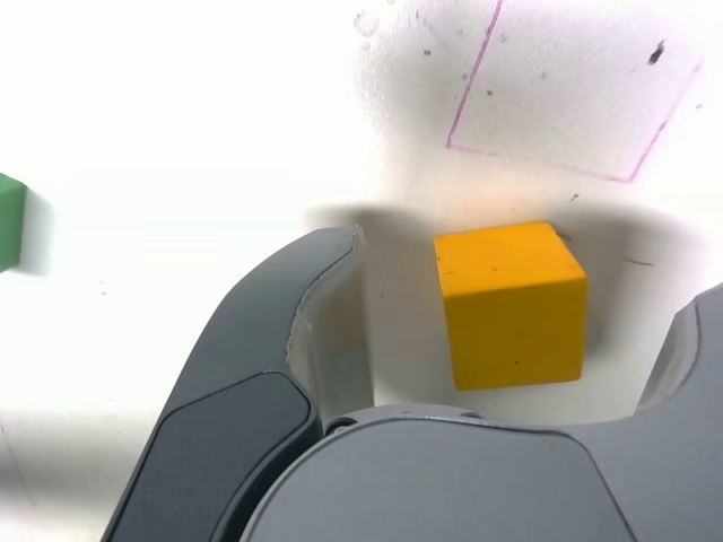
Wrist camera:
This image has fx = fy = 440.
yellow cube position in the image: (514, 303)
